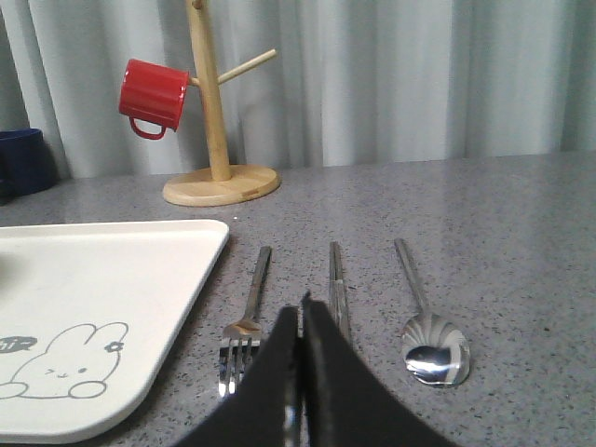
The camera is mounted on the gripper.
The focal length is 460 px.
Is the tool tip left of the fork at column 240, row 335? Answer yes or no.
No
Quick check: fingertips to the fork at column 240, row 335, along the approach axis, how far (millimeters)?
125 mm
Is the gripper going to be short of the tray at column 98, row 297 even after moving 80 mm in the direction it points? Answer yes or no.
Yes
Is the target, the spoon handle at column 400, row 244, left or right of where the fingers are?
Right
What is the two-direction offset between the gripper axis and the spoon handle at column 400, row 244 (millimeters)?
Right: 87 mm, down: 95 mm
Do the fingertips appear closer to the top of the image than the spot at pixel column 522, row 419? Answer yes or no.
Yes
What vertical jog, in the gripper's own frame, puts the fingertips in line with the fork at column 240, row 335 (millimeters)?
Down: 88 mm
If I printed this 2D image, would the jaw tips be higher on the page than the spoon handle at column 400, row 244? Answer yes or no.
No
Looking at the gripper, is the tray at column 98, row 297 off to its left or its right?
Left
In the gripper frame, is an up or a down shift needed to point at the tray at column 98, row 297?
Down
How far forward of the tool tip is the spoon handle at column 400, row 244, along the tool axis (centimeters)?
26.8 cm
